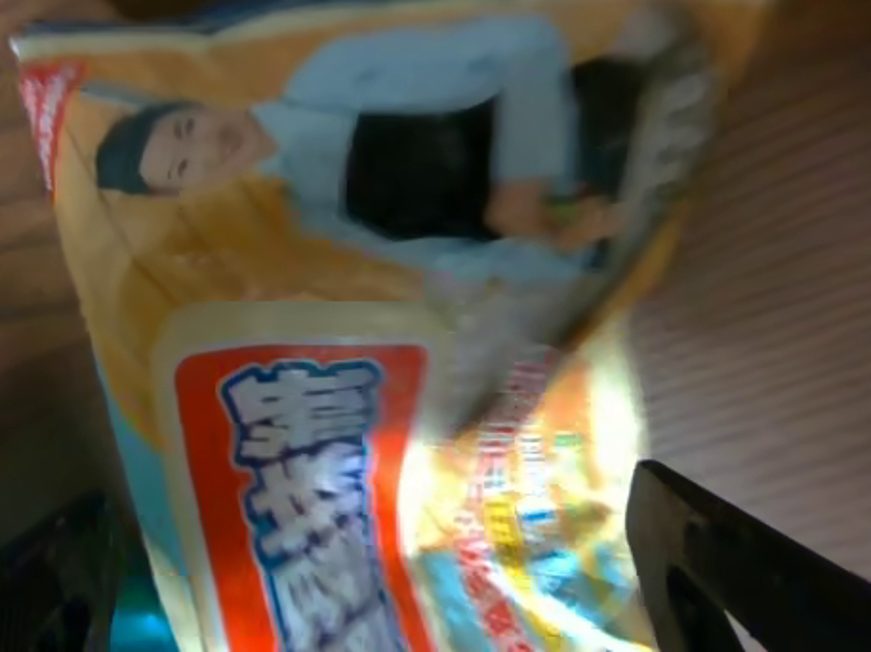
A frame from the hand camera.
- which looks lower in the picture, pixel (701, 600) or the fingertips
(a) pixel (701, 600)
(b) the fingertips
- (a)
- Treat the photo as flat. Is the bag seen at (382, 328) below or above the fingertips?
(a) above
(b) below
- (a)
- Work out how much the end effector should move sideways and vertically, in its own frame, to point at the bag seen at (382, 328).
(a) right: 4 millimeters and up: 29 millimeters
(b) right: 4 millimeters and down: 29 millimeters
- (a)
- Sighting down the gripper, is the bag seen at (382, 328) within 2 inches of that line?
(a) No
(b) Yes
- (b)
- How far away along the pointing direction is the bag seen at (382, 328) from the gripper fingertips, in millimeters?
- 13 millimeters
